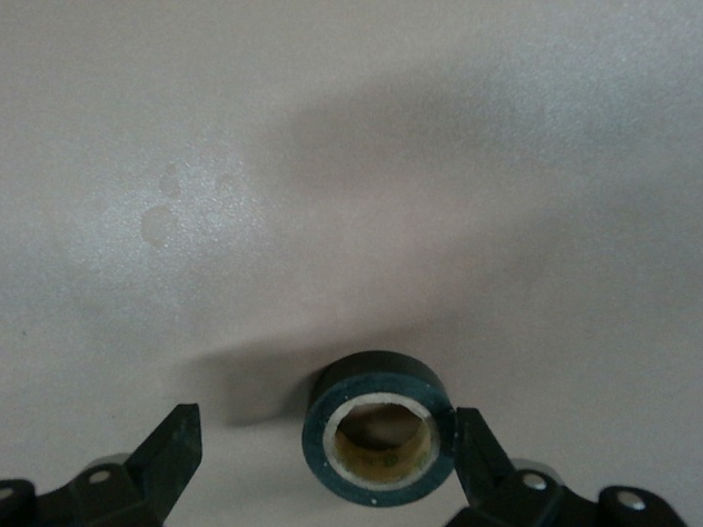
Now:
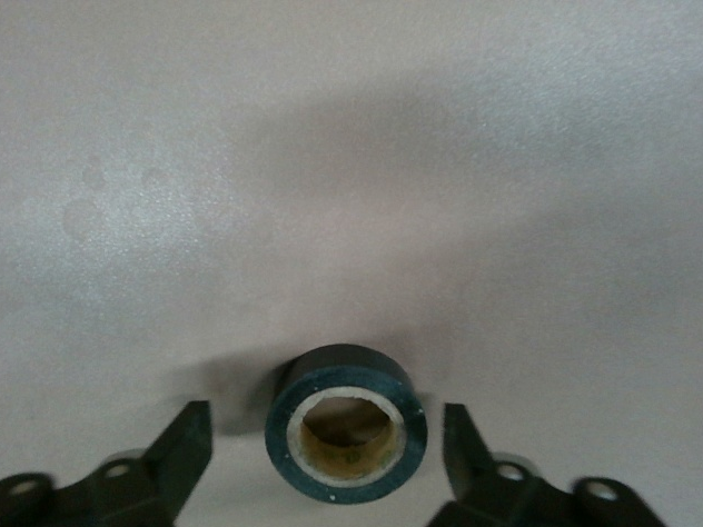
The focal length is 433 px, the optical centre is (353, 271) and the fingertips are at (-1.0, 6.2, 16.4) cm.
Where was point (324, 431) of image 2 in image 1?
[360, 436]
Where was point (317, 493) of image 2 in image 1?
[358, 497]
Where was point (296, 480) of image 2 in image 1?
[336, 487]
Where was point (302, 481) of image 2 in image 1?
[342, 488]
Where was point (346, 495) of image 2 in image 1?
[387, 498]
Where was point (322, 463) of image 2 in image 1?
[360, 468]
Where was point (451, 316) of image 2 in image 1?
[476, 311]
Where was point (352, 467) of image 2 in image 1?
[390, 470]
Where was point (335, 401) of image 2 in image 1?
[367, 407]
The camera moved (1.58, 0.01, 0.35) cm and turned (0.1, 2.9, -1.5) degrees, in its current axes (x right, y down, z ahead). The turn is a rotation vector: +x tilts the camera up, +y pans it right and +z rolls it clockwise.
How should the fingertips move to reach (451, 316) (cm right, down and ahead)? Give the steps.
Same point in image 1: (476, 311)
Lens distortion: small
Corrected for the turn = (476, 311) rotated by (-0.1, -2.9, 1.5) degrees = (452, 314)
Parallax in y = 314 − 316 = -2 px, too small to triangulate
Depth by eye ≈ 15.1 cm
Right of the camera = (x − centre x) × depth ÷ focal length = (451 − 353) × 15.1 ÷ 433 = 3.4 cm
Down from the camera = (y − centre y) × depth ÷ focal length = (316 − 271) × 15.1 ÷ 433 = 1.6 cm
Offset = (right, down, depth) − fingertips = (3.4, 1.6, 15.1) − (-1.0, 6.2, 16.4) = (4.4, -4.6, -1.3) cm
Between the fingers? no
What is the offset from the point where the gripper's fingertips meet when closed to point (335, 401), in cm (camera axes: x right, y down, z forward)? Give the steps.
Same point in image 1: (367, 407)
Lens distortion: small
Corrected for the turn = (367, 407) rotated by (-0.1, -2.9, 1.5) degrees = (342, 408)
Parallax in x = 342 − 335 = 7 px, too small to triangulate
Depth by eye ≈ 15.6 cm
Right of the camera = (x − centre x) × depth ÷ focal length = (335 − 353) × 15.6 ÷ 433 = -0.6 cm
Down from the camera = (y − centre y) × depth ÷ focal length = (401 − 271) × 15.6 ÷ 433 = 4.7 cm
Offset = (right, down, depth) − fingertips = (-0.6, 4.7, 15.6) − (-1.0, 6.2, 16.4) = (0.4, -1.5, -0.8) cm
Between the fingers? maybe
